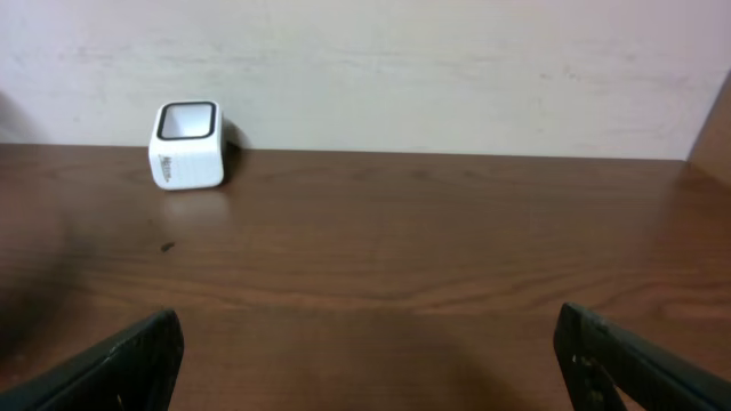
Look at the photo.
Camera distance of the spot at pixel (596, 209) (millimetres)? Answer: 466
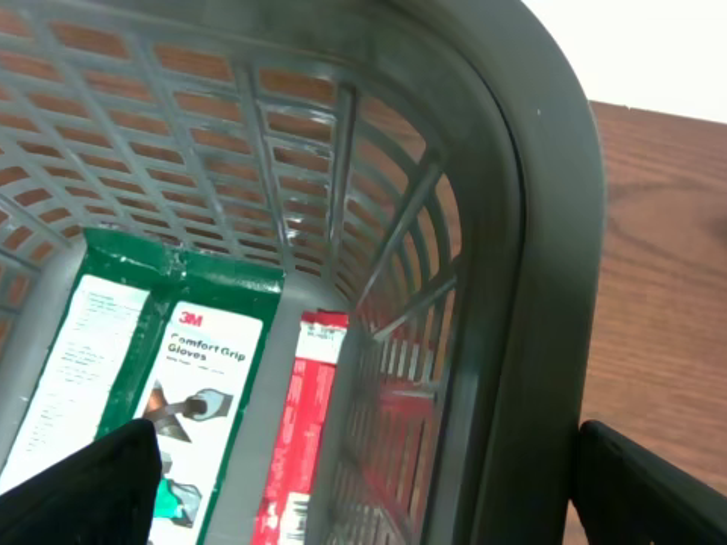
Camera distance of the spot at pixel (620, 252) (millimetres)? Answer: 403
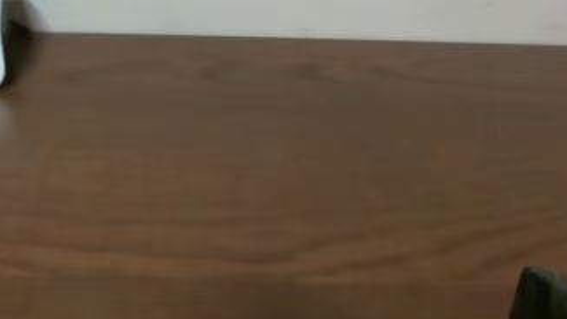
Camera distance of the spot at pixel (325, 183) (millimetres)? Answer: 400
